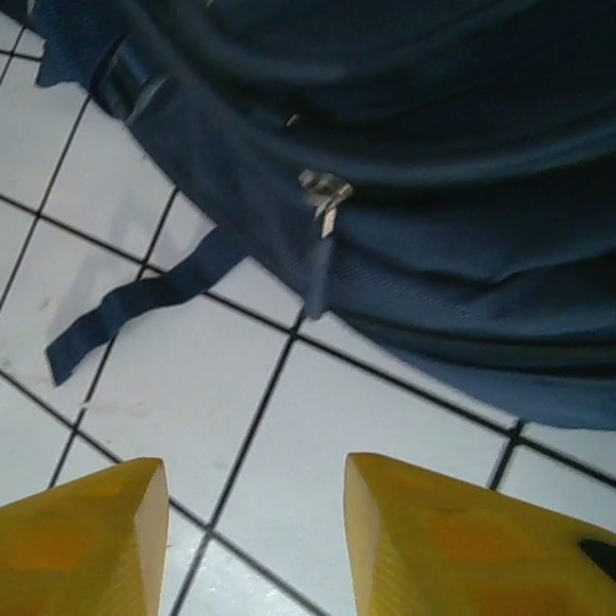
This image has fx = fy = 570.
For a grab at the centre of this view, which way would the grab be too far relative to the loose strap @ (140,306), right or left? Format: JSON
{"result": "right"}
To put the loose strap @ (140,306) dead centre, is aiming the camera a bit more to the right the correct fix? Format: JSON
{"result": "no"}
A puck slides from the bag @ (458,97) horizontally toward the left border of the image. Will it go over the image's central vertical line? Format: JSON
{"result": "yes"}
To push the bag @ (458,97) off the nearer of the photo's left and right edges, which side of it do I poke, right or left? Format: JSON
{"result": "left"}
